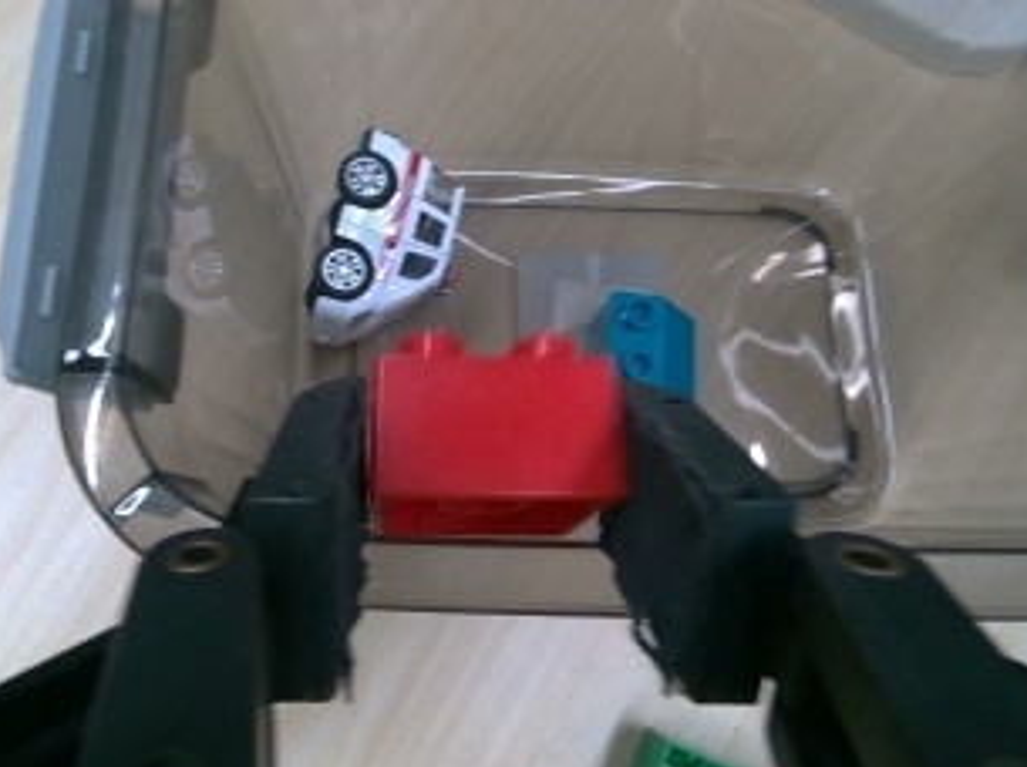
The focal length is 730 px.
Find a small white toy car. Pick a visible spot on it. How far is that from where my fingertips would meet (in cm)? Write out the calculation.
Where the fingertips would meet: at (486, 452), depth ≈ 11.4 cm
Small white toy car: at (392, 223), depth ≈ 21.2 cm
Ahead = object depth − fingertip depth = 21.2 − 11.4 = 9.8 cm
Right of the fingertips ≈ -1.9 cm
Down from the fingertips ≈ -6.0 cm
Distance = √(ahead² + right² + down²) = √(9.8² + (-1.9)² + (-6.0)²) = 11.6 cm
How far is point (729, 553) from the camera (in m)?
0.075
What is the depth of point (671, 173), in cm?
26.8
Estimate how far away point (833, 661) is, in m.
0.063
